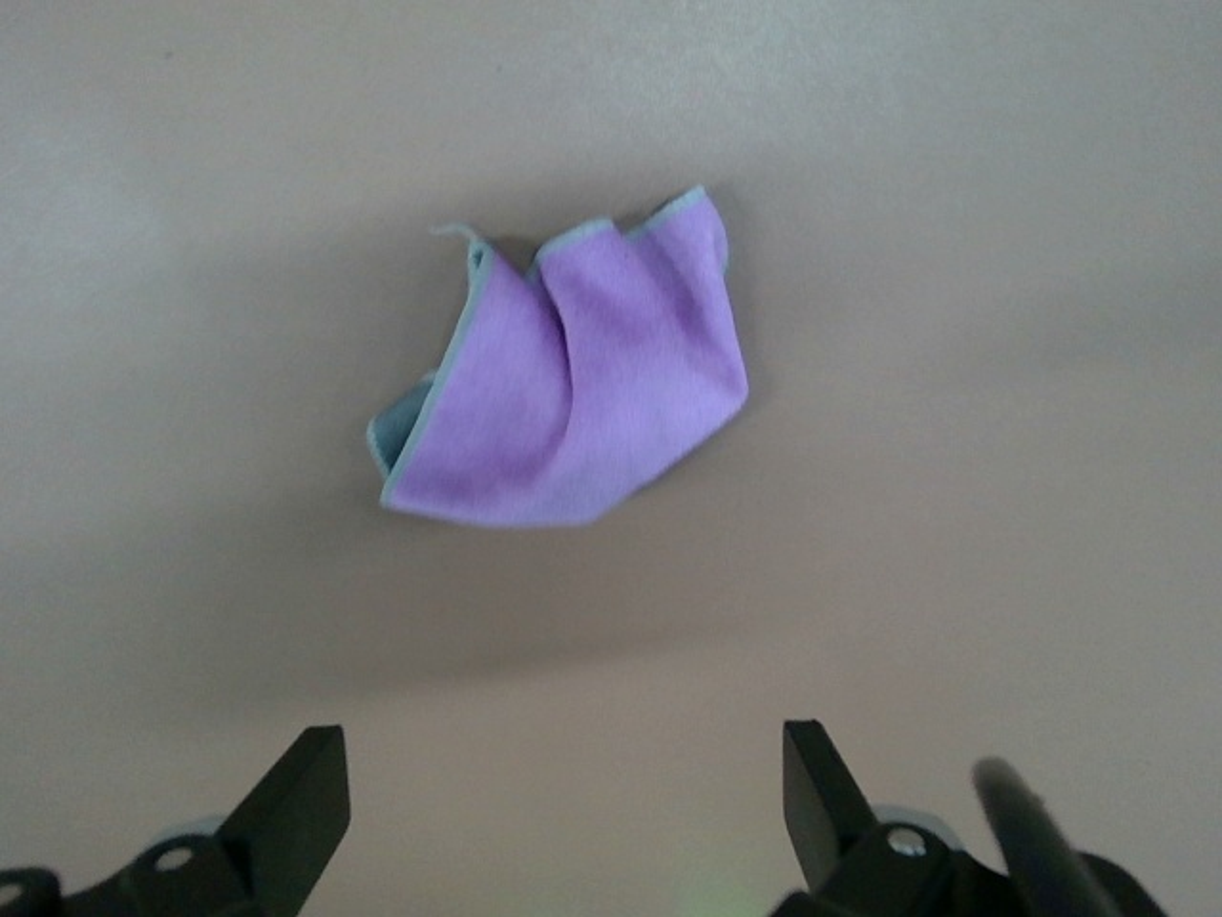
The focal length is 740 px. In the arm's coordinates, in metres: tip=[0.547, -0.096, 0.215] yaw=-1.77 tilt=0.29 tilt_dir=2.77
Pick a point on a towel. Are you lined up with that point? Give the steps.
Towel: pixel (592, 363)
Spot straight below the gripper: (610, 419)
Gap right in the picture ≈ -0.008 m
Gap up in the picture ≈ 0.027 m
Picture right, in the arm's axes = (cos(yaw), sin(yaw)) = (cos(-1.77), sin(-1.77)) = (-0.198, -0.980)
Picture up, in the arm's axes = (-sin(yaw), cos(yaw)) = (0.980, -0.198)
Move = gap right × picture right + gap up × picture up = -0.008 × (-0.198, -0.980) + 0.027 × (0.980, -0.198) = (0.028, 0.002) m
Target = tip + move = (0.547, -0.096) + (0.028, 0.002) = (0.575, -0.094) m
Length of the move = √(0.028² + 0.002²) = 0.028 m
Lined up (within 0.02 m)? 0.028 ≥ 0.02, so no
